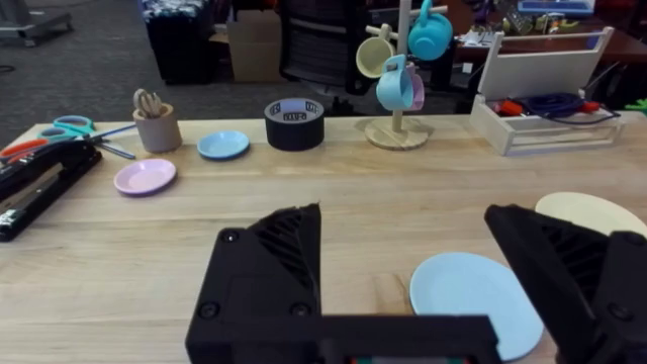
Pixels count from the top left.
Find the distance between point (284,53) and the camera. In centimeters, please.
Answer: Approximately 207.0 cm.
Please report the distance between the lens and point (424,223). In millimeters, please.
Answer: Approximately 432 mm.
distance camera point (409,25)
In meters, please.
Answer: Approximately 0.501 m.
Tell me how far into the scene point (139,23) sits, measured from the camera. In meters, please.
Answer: Approximately 5.157 m.
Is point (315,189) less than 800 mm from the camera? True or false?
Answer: True.
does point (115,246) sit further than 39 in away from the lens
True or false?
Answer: False.
